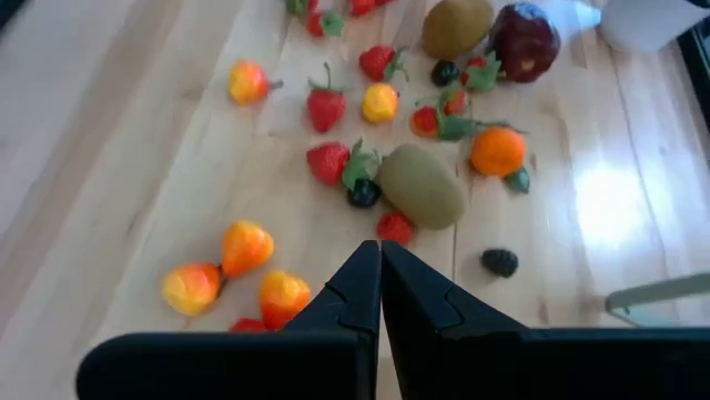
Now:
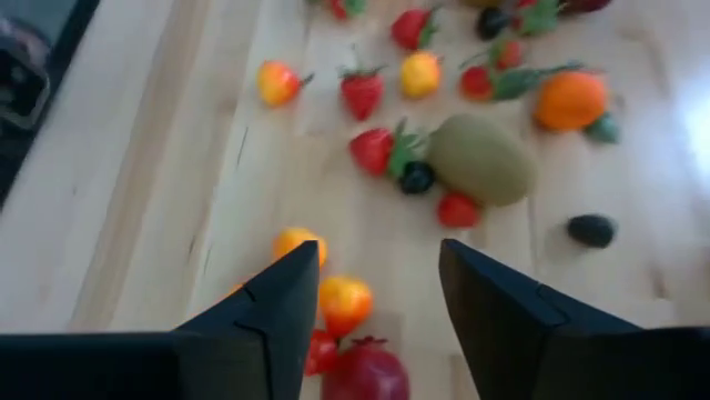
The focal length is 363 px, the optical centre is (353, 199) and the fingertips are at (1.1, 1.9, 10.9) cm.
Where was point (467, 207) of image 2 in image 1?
[404, 226]
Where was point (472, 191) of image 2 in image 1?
[409, 213]
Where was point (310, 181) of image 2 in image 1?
[265, 180]
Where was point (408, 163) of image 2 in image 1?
[359, 180]
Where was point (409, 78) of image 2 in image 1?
[370, 104]
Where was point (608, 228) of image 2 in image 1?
[512, 262]
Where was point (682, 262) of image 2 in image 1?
[562, 299]
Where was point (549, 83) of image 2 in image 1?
[483, 134]
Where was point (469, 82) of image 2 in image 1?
[420, 119]
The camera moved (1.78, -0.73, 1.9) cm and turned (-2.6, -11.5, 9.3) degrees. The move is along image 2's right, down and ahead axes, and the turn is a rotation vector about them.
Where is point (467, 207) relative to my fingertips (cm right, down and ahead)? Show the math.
Match in image 1: (404, 226)
Lens distortion: small
Corrected for the turn = (404, 226) rotated by (2.6, 11.5, -9.3) degrees = (484, 195)
Disparity in x = 484 - 467 = 17 px
Pixels from centre = 484 - 353 = 131 px
Depth = (focal length · move right - pixels from centre · move ahead) / disparity = (363 · 1.78 - 131 · 1.9) / 17 = (646.14 - 248.9) / 17 = 397.24 / 17 = 23.4 cm
Right of the camera = (x - centre x) · depth / focal length = (467 - 353) · 23.4 / 363 = 7.3 cm
Down from the camera = (y - centre y) · depth / focal length = (207 - 199) · 23.4 / 363 = 0.5 cm
Offset = (right, down, depth) - fingertips = (7.3, 0.5, 23.4) - (1.1, 1.9, 10.9) = (6.2, -1.4, 12.5) cm
If I closed now, would that point be between the fingertips? no
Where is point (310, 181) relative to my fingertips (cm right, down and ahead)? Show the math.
Match in image 1: (265, 180)
Lens distortion: small
Corrected for the turn = (265, 180) rotated by (2.6, 11.5, -9.3) degrees = (336, 173)
Disparity in x = 336 - 310 = 26 px
Pixels from centre = 336 - 353 = -17 px
Depth = (focal length · move right - pixels from centre · move ahead) / disparity = (363 · 1.78 - (-17) · 1.9) / 26 = (646.14 - (-32.3)) / 26 = 678.44 / 26 = 26.1 cm
Right of the camera = (x - centre x) · depth / focal length = (310 - 353) · 26.1 / 363 = -3.1 cm
Down from the camera = (y - centre y) · depth / focal length = (181 - 199) · 26.1 / 363 = -1.3 cm
Offset = (right, down, depth) - fingertips = (-3.1, -1.3, 26.1) - (1.1, 1.9, 10.9) = (-4.2, -3.2, 15.2) cm
If I closed now, would that point be between the fingertips? no
